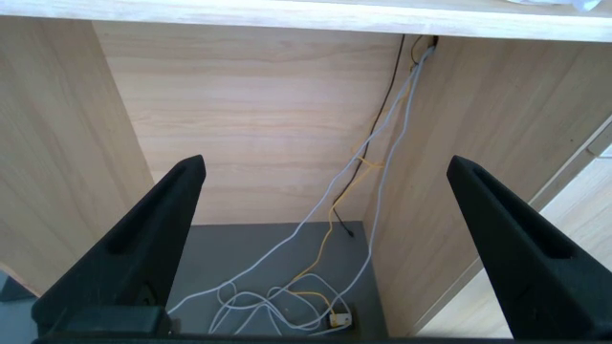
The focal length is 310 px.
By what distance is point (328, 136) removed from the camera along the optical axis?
88.4cm

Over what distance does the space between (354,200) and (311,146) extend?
0.923 ft

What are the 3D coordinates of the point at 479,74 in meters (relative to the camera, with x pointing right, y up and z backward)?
(0.297, 0.189, -0.547)

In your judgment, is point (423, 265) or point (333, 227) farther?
point (333, 227)

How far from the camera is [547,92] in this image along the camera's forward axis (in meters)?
0.420

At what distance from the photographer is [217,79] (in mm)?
743

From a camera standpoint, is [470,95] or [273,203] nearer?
[470,95]

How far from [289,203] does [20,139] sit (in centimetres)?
71.6

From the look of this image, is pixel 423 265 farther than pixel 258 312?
No

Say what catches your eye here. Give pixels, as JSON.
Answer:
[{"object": "cables", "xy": [316, 286]}]

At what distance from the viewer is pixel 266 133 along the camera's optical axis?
86.4 centimetres

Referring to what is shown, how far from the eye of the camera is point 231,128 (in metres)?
0.845

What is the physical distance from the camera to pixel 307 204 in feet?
3.564

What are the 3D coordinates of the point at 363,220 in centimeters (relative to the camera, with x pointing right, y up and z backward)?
(20.9, -13.1, -116.0)

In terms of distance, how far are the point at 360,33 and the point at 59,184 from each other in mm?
654

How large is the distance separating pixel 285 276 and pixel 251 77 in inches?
24.33

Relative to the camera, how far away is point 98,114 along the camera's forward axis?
2.173 feet

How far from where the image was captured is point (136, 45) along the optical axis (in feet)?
2.206
